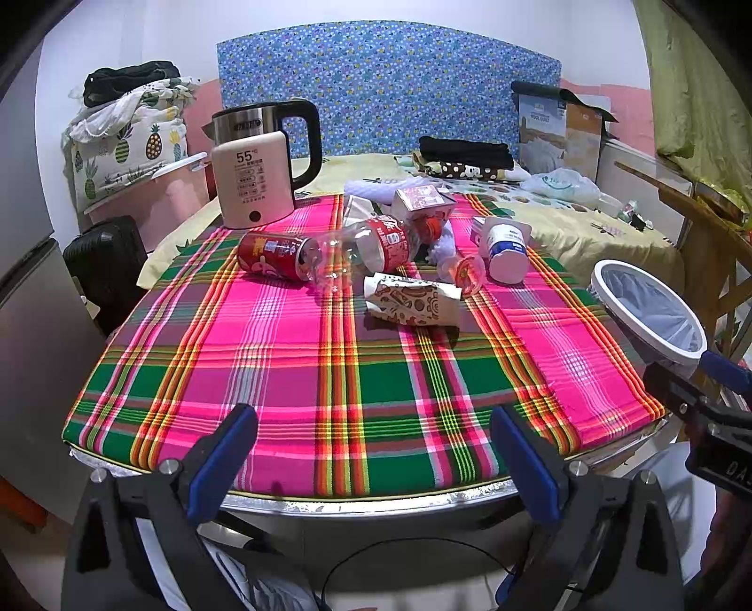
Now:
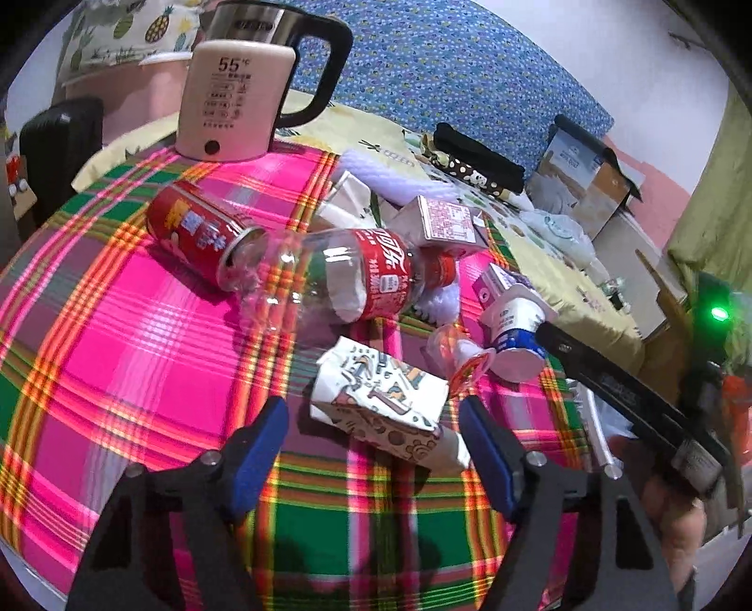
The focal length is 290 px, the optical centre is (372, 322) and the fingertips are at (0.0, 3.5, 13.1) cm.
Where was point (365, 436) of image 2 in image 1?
[404, 317]
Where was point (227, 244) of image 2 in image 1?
[296, 249]
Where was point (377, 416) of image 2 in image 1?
[401, 292]
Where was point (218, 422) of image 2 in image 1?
[316, 336]
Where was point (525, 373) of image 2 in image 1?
[519, 271]
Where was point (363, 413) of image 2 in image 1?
[394, 295]
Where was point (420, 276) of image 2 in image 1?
[413, 232]
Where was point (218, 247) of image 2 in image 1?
[292, 252]
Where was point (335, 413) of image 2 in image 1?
[381, 303]
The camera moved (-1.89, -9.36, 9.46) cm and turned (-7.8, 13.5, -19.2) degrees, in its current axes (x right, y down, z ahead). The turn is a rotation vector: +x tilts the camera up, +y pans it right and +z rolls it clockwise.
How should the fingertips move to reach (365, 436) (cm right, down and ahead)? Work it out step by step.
In image 1: (404, 317)
Lens distortion: small
Corrected for the turn = (404, 317) rotated by (7.8, -13.5, 19.2) degrees = (343, 277)
Shift in y = 277 - 436 = -159 px
Pixels from centre = 277 - 322 = -45 px
Depth = (focal length × move down - pixels from centre × move ahead) / shift = (290 × (-9.36) - (-45) × 9.46) / (-159) = (-2714.4 - (-425.7)) / (-159) = -2288.7 / (-159) = 14.4 cm
Right of the camera ≈ -0.4 cm
Down from the camera ≈ 6.0 cm
Offset = (right, down, depth) - fingertips = (-0.4, 6.0, 14.4) - (0.0, 3.5, 13.1) = (-0.4, 2.5, 1.3) cm
Would the fingertips close on that exact spot? no
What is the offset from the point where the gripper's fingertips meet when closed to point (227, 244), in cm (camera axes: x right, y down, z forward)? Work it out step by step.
In image 1: (296, 249)
Lens distortion: large, but it has little effect on this depth
Corrected for the turn = (296, 249) rotated by (7.8, -13.5, 19.2) degrees = (252, 160)
Shift in y = 160 - 244 = -84 px
Pixels from centre = 160 - 322 = -162 px
Depth = (focal length × move down - pixels from centre × move ahead) / shift = (290 × (-9.36) - (-162) × 9.46) / (-84) = (-2714.4 - (-1532.52)) / (-84) = -1181.88 / (-84) = 14.1 cm
Right of the camera ≈ -8.0 cm
Down from the camera ≈ -4.3 cm
Offset = (right, down, depth) - fingertips = (-8.0, -4.3, 14.1) - (0.0, 3.5, 13.1) = (-8.0, -7.8, 1.0) cm
Would the fingertips close on that exact spot? no
